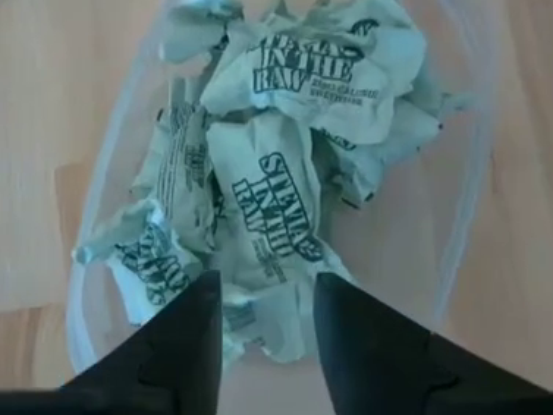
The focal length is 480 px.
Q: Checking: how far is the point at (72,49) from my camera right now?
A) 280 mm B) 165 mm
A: B)
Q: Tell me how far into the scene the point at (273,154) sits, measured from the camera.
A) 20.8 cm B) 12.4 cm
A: B)
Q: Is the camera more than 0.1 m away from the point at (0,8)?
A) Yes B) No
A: A)
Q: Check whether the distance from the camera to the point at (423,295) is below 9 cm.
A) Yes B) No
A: B)
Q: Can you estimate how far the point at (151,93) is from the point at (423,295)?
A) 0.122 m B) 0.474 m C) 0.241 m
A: A)
